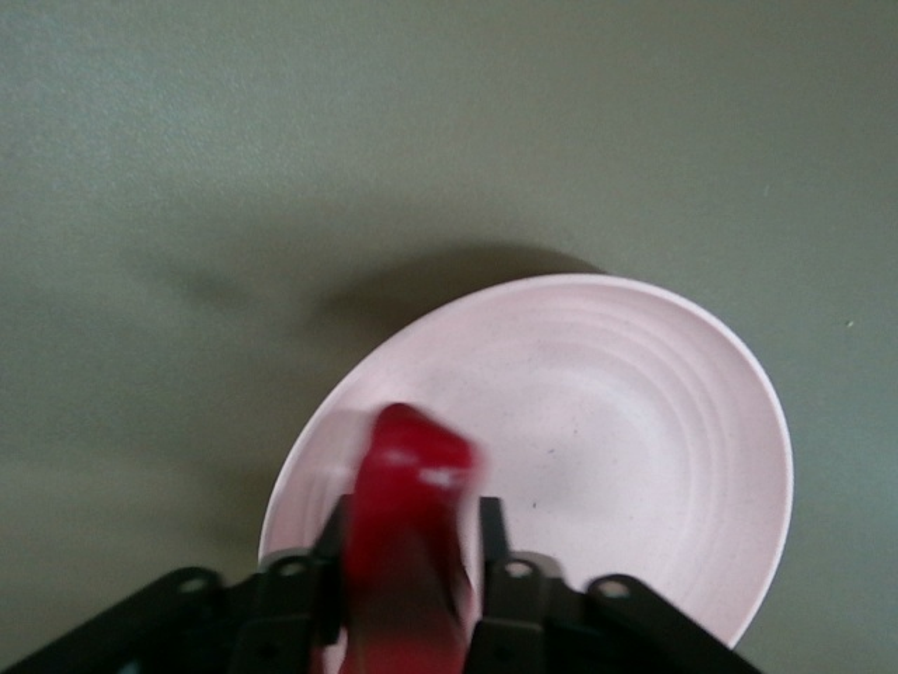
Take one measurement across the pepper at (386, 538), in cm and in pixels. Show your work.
True size ≈ 2.9 cm
Edges: (344, 537), (459, 542)
Size in pixels = √((459 - 344)² + (542 - 537)²) = 115 px
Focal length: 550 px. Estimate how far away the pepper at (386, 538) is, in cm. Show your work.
Distance = focal length × true size / size in pixels = 550 × 2.9 / 115 = 13.9 cm
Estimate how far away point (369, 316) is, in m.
0.184
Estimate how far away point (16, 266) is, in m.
0.156
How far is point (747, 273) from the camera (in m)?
0.215
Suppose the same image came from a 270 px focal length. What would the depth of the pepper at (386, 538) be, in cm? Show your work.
Distance = focal length × true size / size in pixels = 270 × 2.9 / 115 = 6.8 cm
